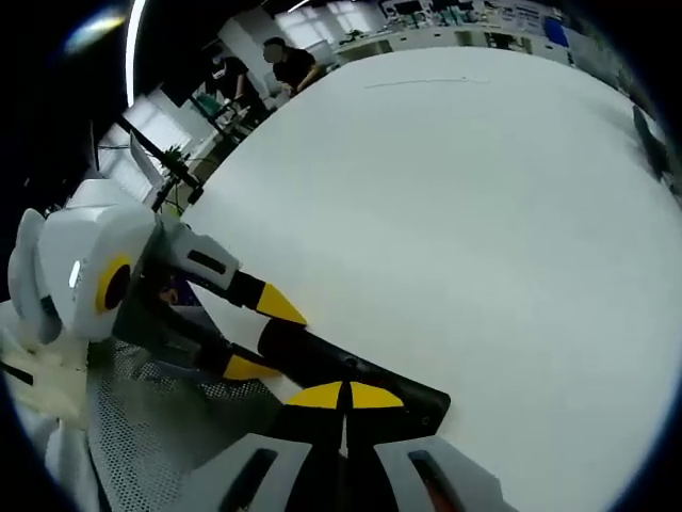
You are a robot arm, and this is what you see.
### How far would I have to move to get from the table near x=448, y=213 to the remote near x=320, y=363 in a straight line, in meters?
0.152 meters

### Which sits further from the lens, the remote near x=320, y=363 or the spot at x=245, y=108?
The spot at x=245, y=108

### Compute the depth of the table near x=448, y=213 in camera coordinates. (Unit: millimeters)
165 millimeters

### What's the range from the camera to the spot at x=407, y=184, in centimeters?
20.0 centimeters

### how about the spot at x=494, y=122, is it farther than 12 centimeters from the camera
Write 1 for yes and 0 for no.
1

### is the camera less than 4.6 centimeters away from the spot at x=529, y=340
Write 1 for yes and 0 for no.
0

